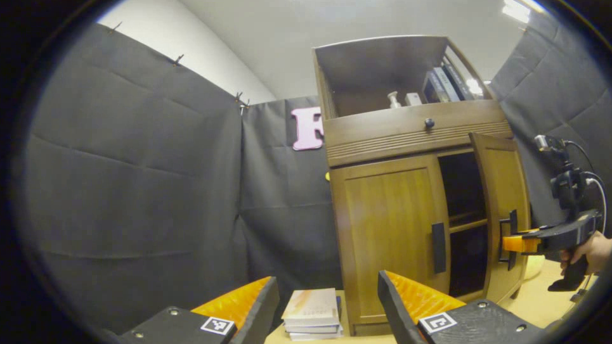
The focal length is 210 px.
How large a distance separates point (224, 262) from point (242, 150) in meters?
0.794

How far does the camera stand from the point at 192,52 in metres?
1.392

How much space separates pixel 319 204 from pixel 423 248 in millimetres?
730

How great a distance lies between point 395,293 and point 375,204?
0.413 m

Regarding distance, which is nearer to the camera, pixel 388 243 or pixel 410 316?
pixel 410 316

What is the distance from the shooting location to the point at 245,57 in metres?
2.304

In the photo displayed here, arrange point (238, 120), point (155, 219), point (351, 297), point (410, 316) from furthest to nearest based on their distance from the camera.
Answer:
point (238, 120), point (155, 219), point (351, 297), point (410, 316)

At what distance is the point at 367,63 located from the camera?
0.816 meters

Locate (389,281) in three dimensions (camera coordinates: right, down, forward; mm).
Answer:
(59, 91, 118)

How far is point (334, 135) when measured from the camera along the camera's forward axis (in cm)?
57.6

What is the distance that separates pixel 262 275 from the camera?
1006mm

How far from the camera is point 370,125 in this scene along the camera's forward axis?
0.547 meters

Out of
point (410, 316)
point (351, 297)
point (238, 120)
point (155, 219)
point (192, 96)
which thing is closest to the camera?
point (410, 316)

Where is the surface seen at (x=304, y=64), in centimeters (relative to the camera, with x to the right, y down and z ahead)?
(-5.3, -176.4, 255.2)

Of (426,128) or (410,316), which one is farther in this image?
(426,128)

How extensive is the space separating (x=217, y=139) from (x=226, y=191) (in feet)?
1.165

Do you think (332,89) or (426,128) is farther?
(332,89)

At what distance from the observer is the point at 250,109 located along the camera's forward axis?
1.454 meters

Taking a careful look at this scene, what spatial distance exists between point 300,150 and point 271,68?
211.6 cm

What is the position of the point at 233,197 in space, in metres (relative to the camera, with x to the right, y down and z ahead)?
(-0.415, 0.160, 1.090)

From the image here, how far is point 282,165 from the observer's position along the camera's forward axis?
1232 millimetres

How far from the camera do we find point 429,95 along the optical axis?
743mm

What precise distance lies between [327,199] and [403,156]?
0.673m
